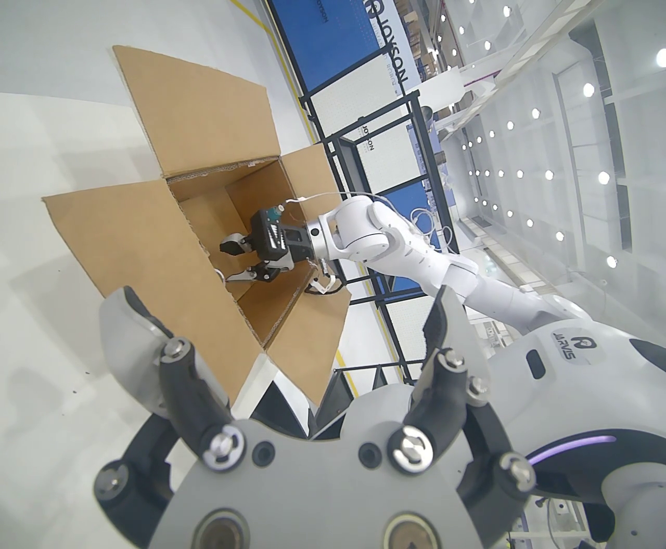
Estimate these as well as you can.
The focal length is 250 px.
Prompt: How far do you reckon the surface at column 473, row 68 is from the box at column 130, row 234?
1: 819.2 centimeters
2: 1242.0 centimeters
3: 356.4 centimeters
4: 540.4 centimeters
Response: 4: 540.4 centimeters

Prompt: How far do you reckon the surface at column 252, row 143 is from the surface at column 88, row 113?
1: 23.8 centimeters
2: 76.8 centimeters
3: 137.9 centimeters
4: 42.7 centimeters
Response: 1: 23.8 centimeters

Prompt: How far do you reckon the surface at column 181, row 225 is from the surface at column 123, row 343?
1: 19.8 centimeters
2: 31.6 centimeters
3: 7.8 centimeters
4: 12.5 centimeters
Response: 1: 19.8 centimeters

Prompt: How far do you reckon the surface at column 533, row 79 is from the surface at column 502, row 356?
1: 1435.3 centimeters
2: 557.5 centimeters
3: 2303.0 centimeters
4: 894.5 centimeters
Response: 2: 557.5 centimeters

